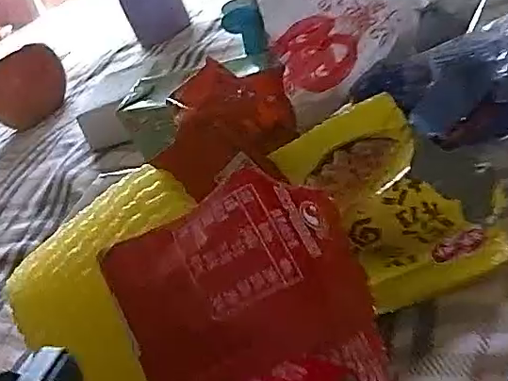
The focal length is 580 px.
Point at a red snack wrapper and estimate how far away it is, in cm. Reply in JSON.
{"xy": [245, 302], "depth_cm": 12.3}
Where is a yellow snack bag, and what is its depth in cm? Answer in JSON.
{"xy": [418, 242], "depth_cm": 16.9}
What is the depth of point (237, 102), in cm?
20.5
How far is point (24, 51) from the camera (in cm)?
52.4
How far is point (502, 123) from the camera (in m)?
0.200
